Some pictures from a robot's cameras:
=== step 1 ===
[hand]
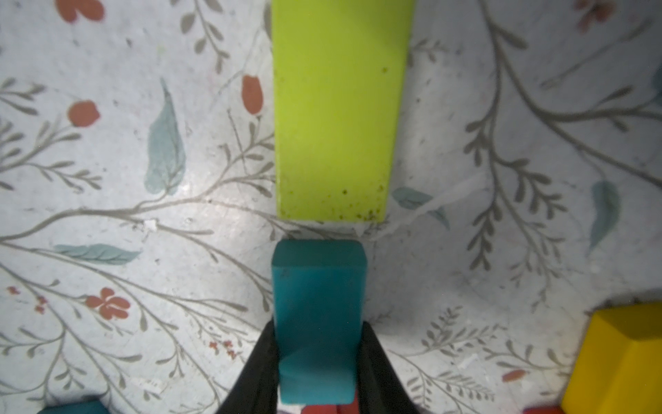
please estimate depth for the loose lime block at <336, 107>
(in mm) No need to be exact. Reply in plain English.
The camera is 54 mm from the loose lime block at <336, 107>.
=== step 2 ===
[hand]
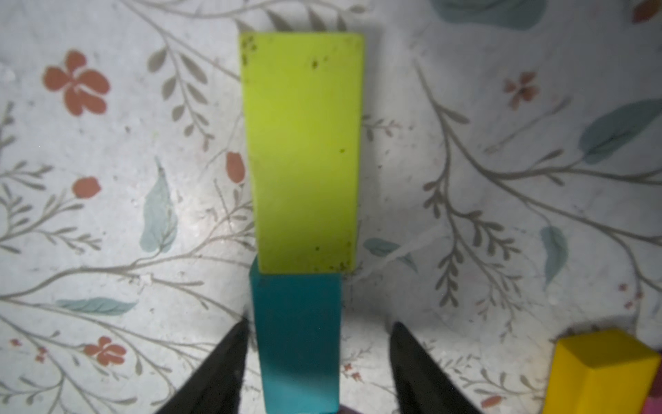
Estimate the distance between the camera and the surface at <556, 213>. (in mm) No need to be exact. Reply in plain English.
The surface at <556, 213> sits about 86 mm away.
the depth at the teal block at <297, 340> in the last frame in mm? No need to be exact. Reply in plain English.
79 mm.
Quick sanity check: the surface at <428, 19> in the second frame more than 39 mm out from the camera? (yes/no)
yes
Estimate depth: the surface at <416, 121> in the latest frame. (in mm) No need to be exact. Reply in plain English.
About 74 mm.
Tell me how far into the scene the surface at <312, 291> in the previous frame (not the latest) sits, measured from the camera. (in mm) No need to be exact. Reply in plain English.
The camera is 74 mm from the surface at <312, 291> in the previous frame (not the latest).
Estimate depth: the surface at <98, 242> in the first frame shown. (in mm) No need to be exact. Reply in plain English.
Somewhere near 81 mm.
